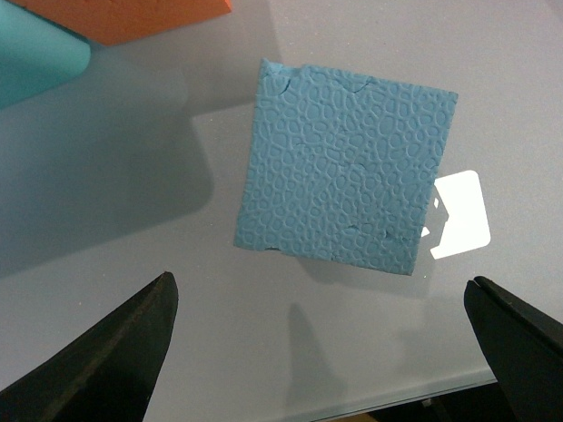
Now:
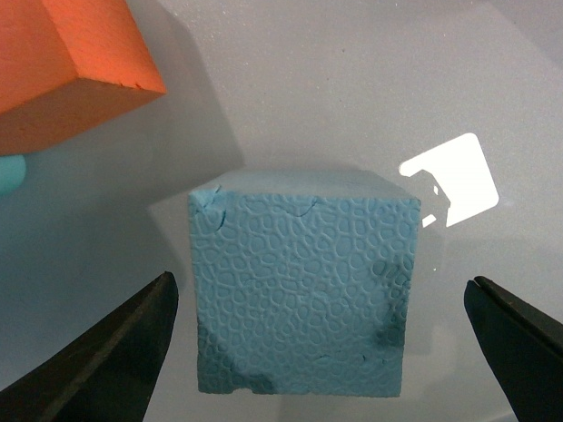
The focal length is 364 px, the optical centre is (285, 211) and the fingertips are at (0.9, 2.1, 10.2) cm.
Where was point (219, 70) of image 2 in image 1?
out of view
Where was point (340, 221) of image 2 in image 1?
[388, 102]
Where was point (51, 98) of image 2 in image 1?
out of view
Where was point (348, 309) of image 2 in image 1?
[381, 184]
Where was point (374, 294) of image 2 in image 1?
[405, 173]
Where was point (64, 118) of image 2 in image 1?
[146, 3]
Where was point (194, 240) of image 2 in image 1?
[259, 99]
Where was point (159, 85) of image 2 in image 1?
[228, 0]
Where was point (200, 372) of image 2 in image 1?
[238, 226]
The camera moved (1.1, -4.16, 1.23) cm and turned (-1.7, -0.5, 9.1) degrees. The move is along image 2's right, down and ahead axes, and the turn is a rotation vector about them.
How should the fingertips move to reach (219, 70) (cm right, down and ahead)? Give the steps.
Match in image 1: out of view, so can't triangulate
Depth by eye ≈ 14.8 cm
Right of the camera = (x - centre x) * depth / focal length = (219 - 285) * 14.8 / 364 = -2.7 cm
Down from the camera = (y - centre y) * depth / focal length = (70 - 211) * 14.8 / 364 = -5.7 cm
Offset = (right, down, depth) - fingertips = (-2.7, -5.7, 14.8) - (0.9, 2.1, 10.2) = (-3.6, -7.8, 4.6) cm
Between the fingers? no
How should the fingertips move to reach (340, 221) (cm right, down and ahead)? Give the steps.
Match in image 1: (388, 102)
Lens distortion: small
Corrected for the turn = (388, 102) rotated by (1.7, 0.5, -9.1) degrees = (373, 74)
Shift in y = 74 - 221 = -147 px
Pixels from centre = 74 - 211 = -137 px
Depth = (focal length * move down - pixels from centre * move ahead) / shift = (364 * (-4.16) - (-137) * 1.23) / (-147) = (-1514.24 - (-168.51)) / (-147) = -1345.73 / (-147) = 9.2 cm
Right of the camera = (x - centre x) * depth / focal length = (340 - 285) * 9.2 / 364 = 1.4 cm
Down from the camera = (y - centre y) * depth / focal length = (221 - 211) * 9.2 / 364 = 0.3 cm
Offset = (right, down, depth) - fingertips = (1.4, 0.3, 9.2) - (0.9, 2.1, 10.2) = (0.5, -1.8, -1.0) cm
Between the fingers? no
